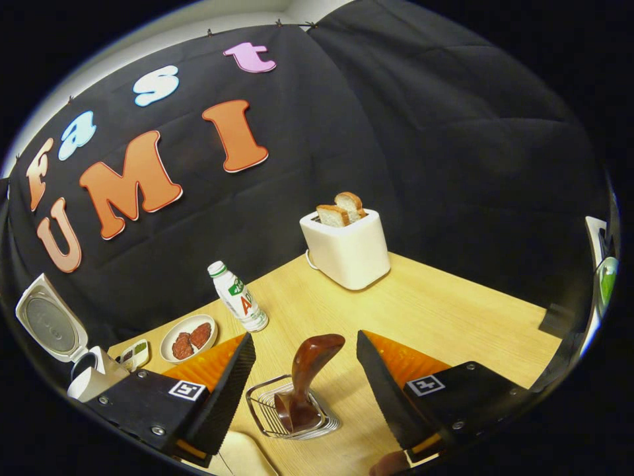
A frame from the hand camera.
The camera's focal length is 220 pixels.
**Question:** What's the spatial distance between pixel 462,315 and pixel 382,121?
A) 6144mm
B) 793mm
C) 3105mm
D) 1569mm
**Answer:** B)

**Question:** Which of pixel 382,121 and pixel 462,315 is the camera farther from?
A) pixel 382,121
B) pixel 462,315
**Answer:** A)

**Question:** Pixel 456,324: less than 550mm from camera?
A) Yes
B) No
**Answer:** A)

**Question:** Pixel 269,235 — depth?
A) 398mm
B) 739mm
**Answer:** B)

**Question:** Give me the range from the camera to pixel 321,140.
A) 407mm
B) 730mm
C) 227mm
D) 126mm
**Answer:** B)

